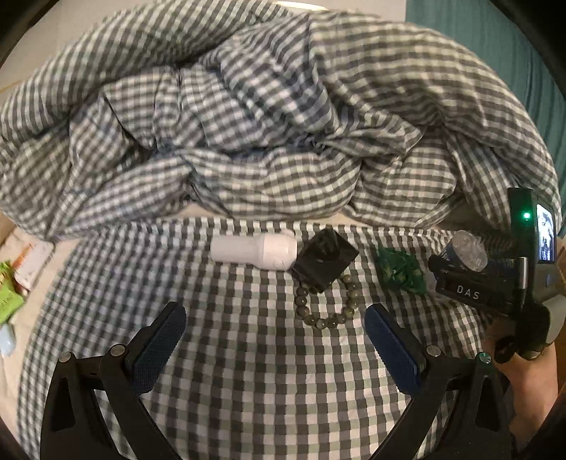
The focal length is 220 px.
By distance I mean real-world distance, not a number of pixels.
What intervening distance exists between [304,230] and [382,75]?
9.25 inches

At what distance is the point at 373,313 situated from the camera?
0.101 m

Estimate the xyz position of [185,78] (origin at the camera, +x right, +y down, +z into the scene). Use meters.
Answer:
(-0.131, -0.239, 0.232)

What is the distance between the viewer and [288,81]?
0.204 m

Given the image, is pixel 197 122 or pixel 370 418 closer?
pixel 370 418

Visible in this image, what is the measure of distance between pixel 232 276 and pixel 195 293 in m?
0.048

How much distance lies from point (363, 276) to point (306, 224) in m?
0.108

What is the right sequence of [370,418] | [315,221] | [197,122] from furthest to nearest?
[315,221] > [197,122] > [370,418]

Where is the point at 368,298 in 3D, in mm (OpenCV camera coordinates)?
(110, 66, 235)

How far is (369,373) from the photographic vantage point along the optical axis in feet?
0.560

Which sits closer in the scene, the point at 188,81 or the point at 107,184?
the point at 188,81

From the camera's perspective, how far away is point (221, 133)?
0.870 feet

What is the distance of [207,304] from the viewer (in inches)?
8.68

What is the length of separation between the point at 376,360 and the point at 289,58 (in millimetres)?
339

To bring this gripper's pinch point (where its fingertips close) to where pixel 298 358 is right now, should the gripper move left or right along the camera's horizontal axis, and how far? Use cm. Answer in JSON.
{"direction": "right", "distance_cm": 2.3}

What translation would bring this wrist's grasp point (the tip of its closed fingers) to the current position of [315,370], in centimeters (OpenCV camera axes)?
(3.8, 8.4, 4.6)

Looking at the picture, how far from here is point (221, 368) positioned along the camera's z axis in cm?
17.1

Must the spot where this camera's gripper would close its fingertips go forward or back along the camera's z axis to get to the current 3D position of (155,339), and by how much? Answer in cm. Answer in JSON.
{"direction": "back", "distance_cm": 5.5}

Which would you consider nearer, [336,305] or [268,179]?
[336,305]

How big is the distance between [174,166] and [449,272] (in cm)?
34.4

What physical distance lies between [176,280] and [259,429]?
7.28 inches

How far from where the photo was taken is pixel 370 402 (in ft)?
0.488

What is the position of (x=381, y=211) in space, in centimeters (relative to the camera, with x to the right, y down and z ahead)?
(17.1, -4.9, 32.1)

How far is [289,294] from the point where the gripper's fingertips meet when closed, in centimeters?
11.1

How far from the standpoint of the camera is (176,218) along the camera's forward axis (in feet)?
1.011

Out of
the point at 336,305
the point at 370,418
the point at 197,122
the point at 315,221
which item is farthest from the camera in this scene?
the point at 315,221

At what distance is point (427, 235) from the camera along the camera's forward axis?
0.298 m
